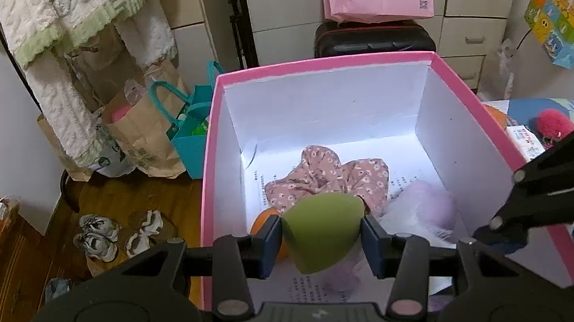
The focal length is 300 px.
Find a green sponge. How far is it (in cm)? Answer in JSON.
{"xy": [321, 227], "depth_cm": 14.7}
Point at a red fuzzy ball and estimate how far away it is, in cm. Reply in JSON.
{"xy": [555, 125], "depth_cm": 29.4}
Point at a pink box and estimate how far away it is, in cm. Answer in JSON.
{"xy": [401, 109], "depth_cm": 30.1}
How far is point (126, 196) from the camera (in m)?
1.081
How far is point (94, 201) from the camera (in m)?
1.061
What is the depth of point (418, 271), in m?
0.077
